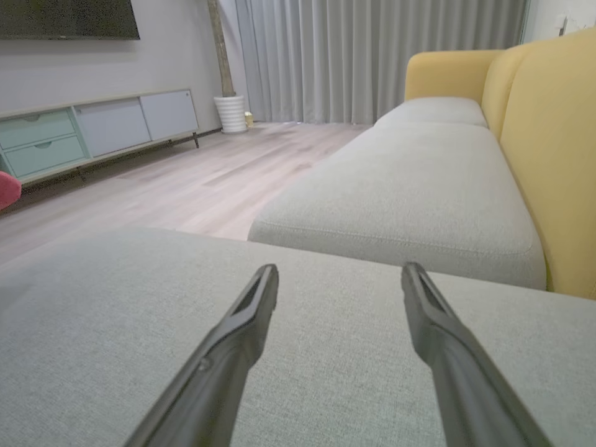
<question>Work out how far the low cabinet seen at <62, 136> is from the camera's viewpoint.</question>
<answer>6.6 ft.</answer>
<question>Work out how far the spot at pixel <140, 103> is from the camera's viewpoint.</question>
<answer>8.0 ft.</answer>
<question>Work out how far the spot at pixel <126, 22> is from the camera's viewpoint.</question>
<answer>8.5 ft.</answer>
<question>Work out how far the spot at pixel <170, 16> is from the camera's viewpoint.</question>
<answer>9.9 ft.</answer>
